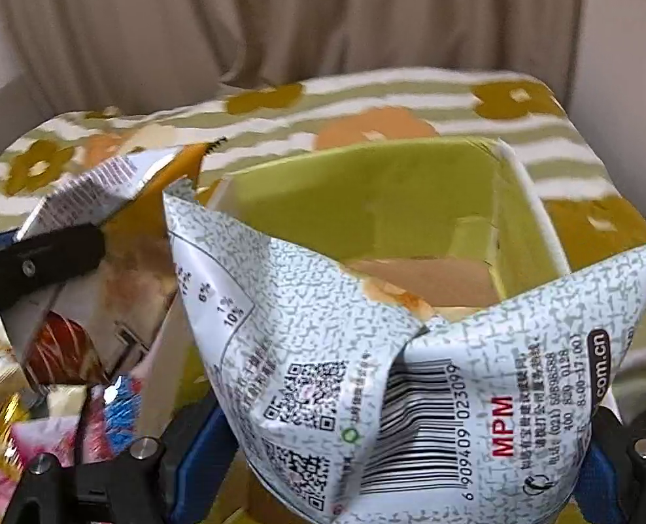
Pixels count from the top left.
The distance between the lens and pixel [478, 155] is 32.4 centimetres.
Looking at pixel [518, 447] and pixel [430, 51], what sits nearer the lens is pixel [518, 447].
The z-distance from the camera to pixel [59, 273] is 12.8 centimetres.
Seen from the camera, pixel [578, 37] lies further off than pixel [302, 313] by about 84.6 centimetres.
